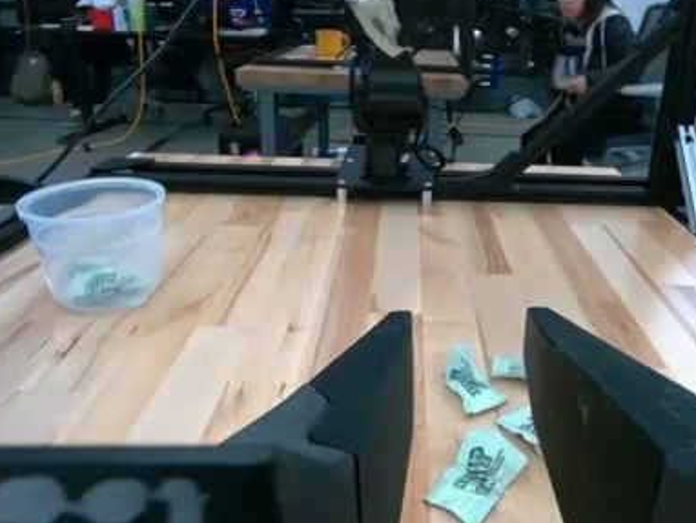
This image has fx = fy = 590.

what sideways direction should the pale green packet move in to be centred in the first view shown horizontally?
left

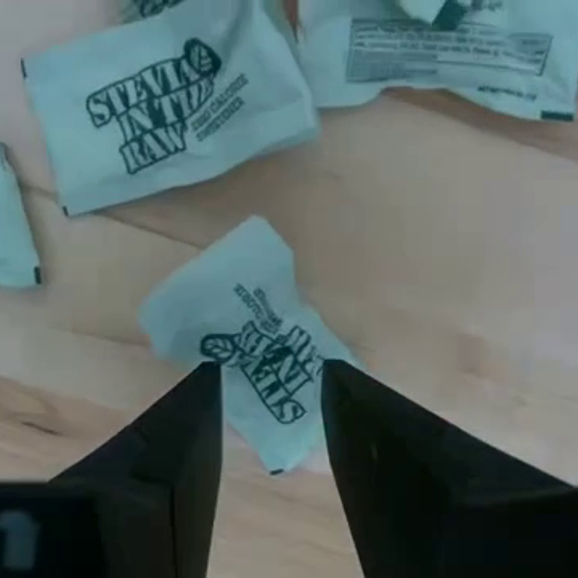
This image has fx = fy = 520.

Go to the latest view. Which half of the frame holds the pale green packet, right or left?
left

